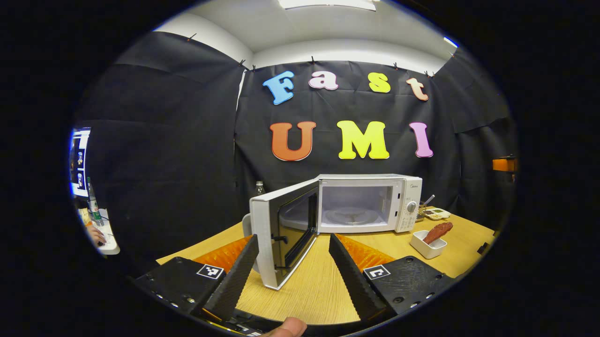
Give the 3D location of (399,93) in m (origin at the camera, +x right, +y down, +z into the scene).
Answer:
(0.791, -0.679, 0.821)

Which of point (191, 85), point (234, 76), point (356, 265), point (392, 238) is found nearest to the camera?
point (356, 265)

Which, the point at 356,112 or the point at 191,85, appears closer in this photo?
the point at 191,85

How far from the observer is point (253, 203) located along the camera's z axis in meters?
0.17

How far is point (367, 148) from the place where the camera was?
882 mm

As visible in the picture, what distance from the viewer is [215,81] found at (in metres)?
0.74

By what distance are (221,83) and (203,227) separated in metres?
1.10

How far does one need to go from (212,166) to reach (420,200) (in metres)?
1.36

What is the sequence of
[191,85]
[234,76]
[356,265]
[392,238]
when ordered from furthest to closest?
[234,76]
[191,85]
[392,238]
[356,265]

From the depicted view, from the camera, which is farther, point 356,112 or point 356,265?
point 356,112

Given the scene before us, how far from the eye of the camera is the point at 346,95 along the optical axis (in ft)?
2.98

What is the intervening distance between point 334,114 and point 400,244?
918mm

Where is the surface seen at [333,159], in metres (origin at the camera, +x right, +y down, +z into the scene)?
(0.222, -0.074, 0.913)

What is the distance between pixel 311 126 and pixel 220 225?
94.6cm

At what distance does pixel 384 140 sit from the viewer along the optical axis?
860 mm

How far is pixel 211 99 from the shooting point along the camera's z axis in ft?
2.46

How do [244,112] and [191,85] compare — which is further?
[244,112]

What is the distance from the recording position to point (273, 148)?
95.8cm

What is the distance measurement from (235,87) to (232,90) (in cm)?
4.4

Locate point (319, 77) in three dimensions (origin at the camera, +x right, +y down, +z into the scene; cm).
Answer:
(17.0, -81.1, 94.2)

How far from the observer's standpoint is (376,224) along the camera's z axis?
46.5 centimetres

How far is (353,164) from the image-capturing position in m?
0.89

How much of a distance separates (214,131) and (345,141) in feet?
2.73
